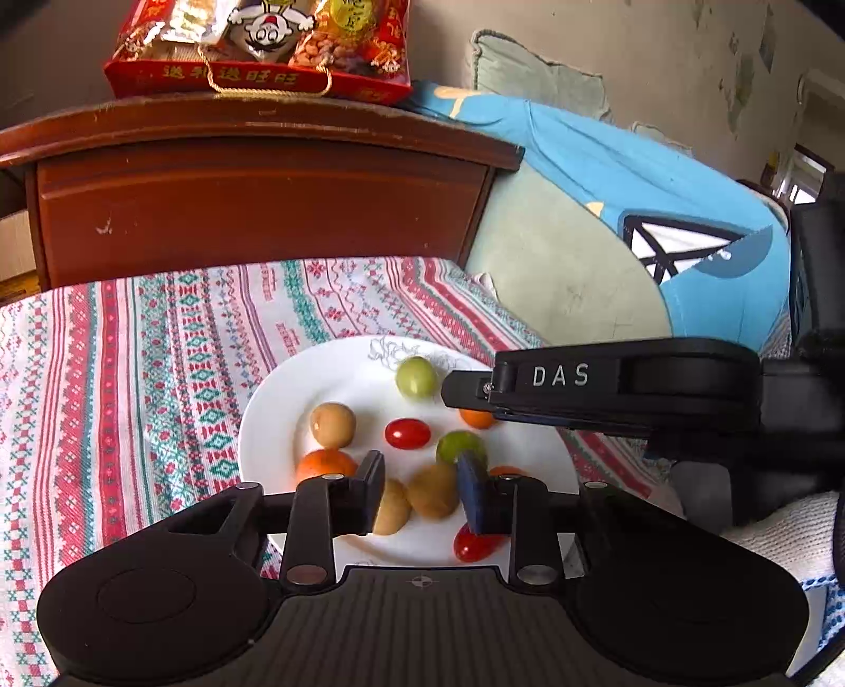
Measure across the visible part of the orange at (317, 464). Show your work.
Actual span ≈ 2.8 cm
Edge pixels: (296, 468), (353, 460)
Span in the image = √((353 - 296)² + (468 - 460)²) = 58 px
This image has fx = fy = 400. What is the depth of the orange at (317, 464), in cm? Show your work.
Distance = focal length · actual span / span in the image = 400 · 2.8 / 58 = 19.3 cm
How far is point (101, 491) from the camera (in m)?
0.147
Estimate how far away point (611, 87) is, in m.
0.788
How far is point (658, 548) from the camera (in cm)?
6.1
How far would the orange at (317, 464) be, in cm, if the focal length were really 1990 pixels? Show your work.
Distance = focal length · actual span / span in the image = 1990 · 2.8 / 58 = 96.1 cm
